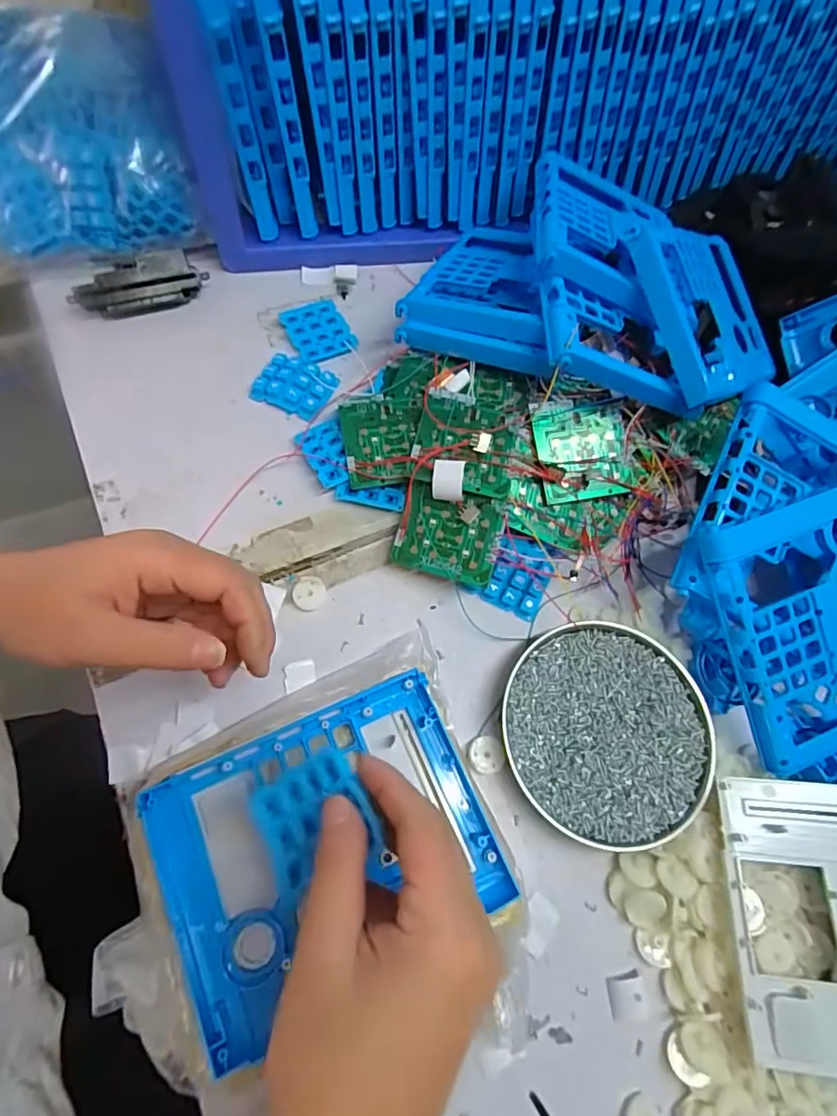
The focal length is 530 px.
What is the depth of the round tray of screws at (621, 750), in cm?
34.9
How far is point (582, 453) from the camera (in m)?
0.386
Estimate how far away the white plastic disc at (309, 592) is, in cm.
37.3
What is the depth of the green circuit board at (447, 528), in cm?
37.5
